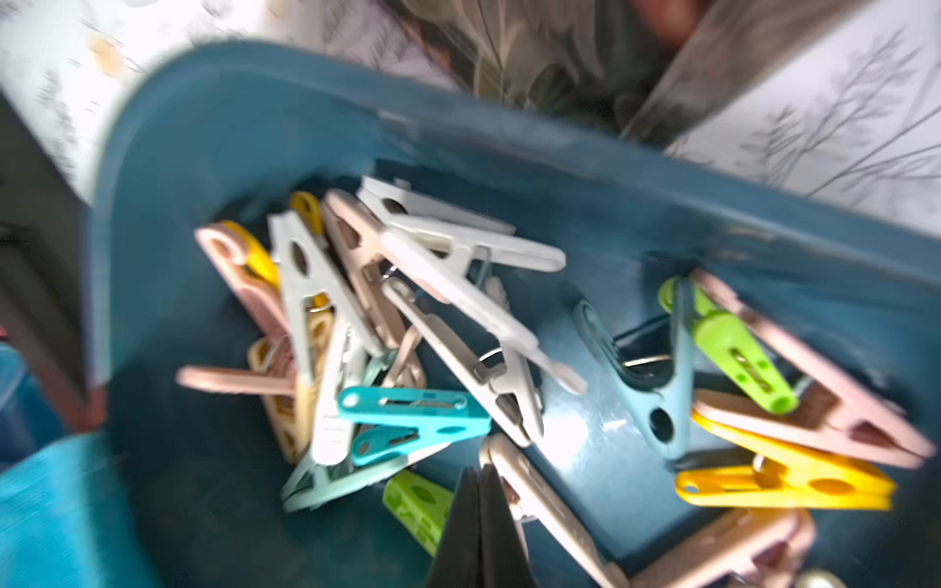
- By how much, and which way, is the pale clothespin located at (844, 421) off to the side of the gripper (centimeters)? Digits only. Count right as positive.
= 10.0
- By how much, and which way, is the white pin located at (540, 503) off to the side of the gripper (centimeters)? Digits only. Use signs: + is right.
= 2.3
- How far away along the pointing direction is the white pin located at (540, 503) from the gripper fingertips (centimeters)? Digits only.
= 1.4
